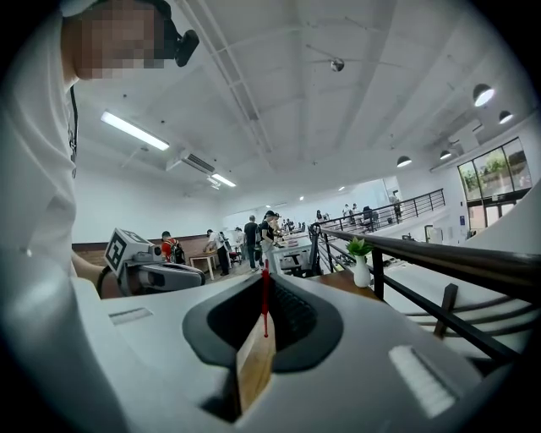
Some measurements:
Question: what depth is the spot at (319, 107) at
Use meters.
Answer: 2.325 meters

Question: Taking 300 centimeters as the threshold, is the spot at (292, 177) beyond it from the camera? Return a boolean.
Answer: true

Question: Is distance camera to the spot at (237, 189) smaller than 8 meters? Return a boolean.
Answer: true

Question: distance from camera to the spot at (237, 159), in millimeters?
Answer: 3704 millimeters

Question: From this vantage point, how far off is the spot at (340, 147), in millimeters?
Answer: 4056 millimeters

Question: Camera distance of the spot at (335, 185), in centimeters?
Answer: 442.1 centimeters

